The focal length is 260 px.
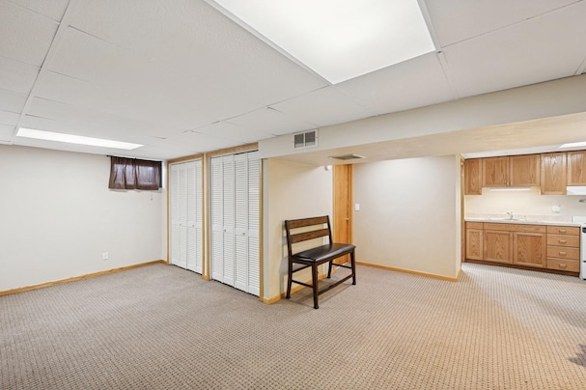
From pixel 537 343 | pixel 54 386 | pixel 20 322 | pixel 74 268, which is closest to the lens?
pixel 54 386

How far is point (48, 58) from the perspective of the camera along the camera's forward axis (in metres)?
1.48

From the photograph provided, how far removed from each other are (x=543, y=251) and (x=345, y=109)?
501cm

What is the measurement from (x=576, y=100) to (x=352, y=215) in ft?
13.1

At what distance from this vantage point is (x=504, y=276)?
449 cm

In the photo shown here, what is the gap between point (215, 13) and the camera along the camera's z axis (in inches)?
44.1

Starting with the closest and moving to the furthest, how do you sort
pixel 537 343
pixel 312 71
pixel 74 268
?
pixel 312 71
pixel 537 343
pixel 74 268

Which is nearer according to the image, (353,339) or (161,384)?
(161,384)

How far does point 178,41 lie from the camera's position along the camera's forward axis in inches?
51.5

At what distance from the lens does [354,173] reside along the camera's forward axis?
215 inches

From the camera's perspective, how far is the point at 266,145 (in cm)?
354

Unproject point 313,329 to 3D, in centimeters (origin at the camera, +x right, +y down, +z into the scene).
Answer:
(22, 147, 280)

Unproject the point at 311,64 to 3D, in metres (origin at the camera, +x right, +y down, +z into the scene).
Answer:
(0.11, -0.78, 1.54)

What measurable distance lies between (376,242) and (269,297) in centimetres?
260

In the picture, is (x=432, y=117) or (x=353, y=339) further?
(x=353, y=339)

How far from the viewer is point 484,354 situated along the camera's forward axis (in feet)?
7.57

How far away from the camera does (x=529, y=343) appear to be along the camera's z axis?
247 centimetres

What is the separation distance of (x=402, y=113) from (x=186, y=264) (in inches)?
185

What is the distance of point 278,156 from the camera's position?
3.46 meters

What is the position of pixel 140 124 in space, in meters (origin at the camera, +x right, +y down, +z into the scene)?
(-1.67, -0.78, 2.82)

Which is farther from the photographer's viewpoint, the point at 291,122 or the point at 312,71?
the point at 291,122

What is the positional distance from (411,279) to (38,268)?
613cm

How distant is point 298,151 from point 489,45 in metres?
2.07
